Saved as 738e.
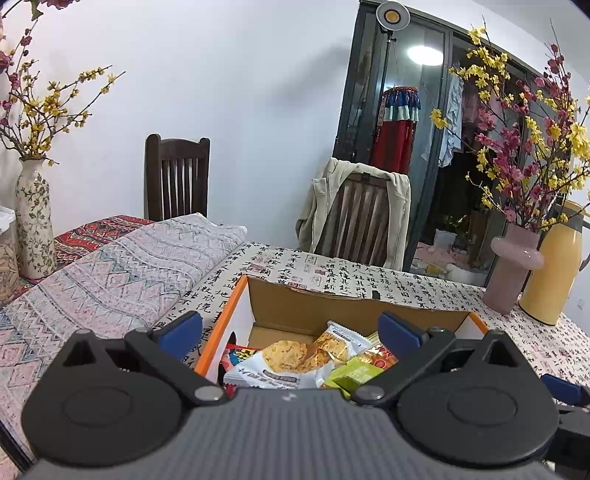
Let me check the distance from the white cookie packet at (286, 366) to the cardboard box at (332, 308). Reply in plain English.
171 mm or so.

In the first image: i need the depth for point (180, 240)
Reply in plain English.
About 510 mm from the camera.

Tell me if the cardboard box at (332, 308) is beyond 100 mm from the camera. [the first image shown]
yes

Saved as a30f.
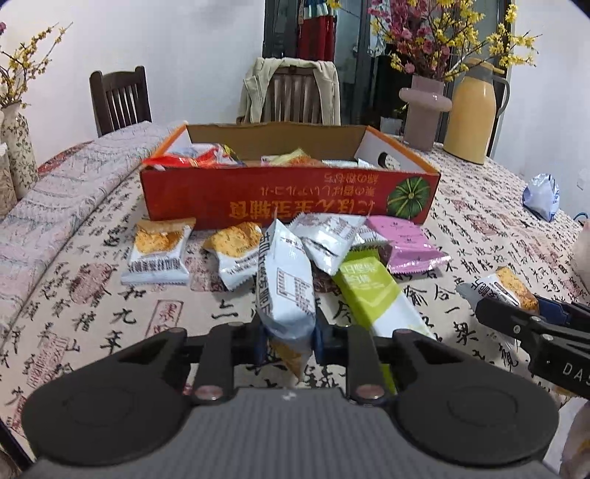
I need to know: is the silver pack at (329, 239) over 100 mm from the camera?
yes

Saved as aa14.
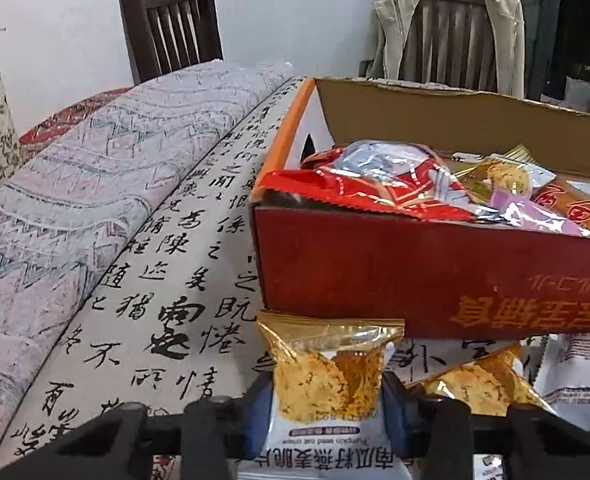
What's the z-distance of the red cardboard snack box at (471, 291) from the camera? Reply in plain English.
158 mm.

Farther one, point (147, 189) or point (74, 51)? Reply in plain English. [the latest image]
Farther: point (74, 51)

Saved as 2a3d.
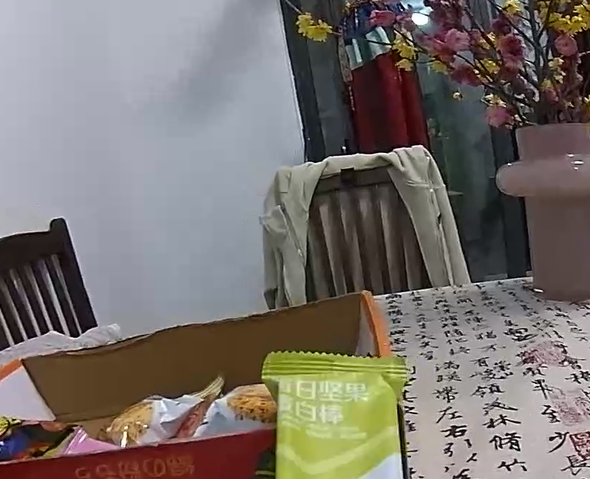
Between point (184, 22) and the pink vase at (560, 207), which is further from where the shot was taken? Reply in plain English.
Point (184, 22) is farther.

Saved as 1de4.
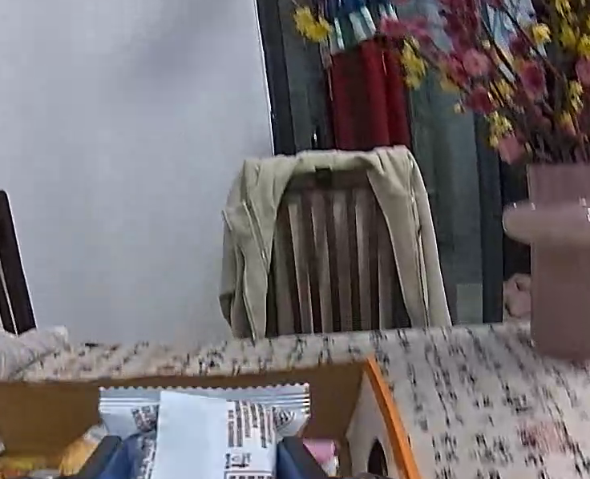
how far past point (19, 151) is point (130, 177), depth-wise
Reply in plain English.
522 mm, approximately.

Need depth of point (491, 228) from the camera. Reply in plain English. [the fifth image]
Somewhere near 2064 mm.

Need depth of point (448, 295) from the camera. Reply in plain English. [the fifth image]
The camera is 2208 mm from point (448, 295).

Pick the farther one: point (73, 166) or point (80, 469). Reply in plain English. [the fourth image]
Point (73, 166) lies farther out.

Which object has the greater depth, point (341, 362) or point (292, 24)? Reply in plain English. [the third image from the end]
Point (292, 24), by depth.

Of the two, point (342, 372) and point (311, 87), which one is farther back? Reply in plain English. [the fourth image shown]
Point (311, 87) is the farther one.

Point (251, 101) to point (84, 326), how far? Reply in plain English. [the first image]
roughly 1643 mm

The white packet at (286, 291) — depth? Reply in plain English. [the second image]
It's roughly 110 mm from the lens.

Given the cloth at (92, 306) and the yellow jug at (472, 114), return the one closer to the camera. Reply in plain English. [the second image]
Should be the cloth.

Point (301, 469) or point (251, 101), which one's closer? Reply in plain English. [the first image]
Looks like point (301, 469).

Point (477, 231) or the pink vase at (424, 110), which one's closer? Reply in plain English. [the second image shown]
Point (477, 231) is in front.

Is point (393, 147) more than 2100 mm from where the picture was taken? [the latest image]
no

